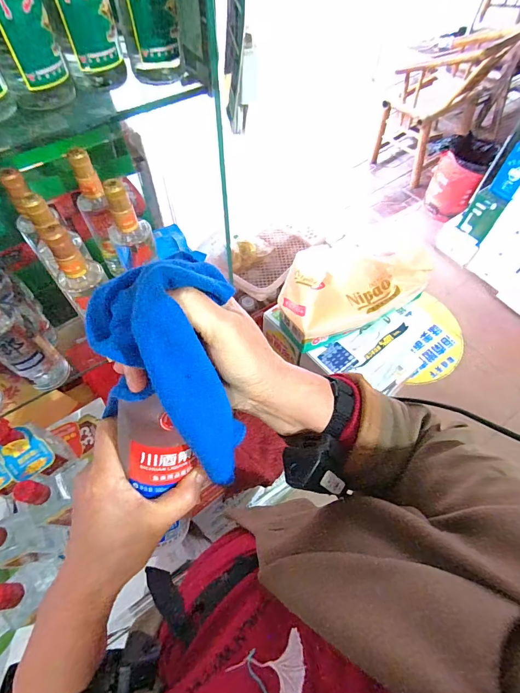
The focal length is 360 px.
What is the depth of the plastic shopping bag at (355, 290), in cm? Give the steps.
Endpoints: (277, 302), (431, 263)
Real span ~ 31.0 cm
Span in the image = sqrt((431 - 277)**2 + (302 - 263)**2) = 159 px
Distance = focal length * real span / span in the image = 360 * 31.0 / 159 = 70.2 cm
